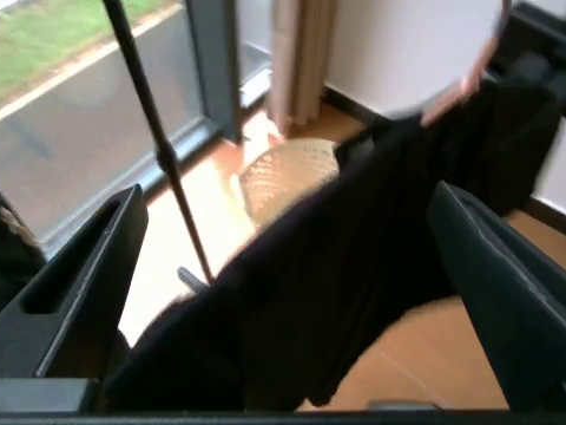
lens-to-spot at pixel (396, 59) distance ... 1.46 m
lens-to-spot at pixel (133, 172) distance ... 1.49 m
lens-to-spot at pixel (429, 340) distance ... 1.29 m
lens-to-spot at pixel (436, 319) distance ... 1.33 m
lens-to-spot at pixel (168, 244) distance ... 1.43 m
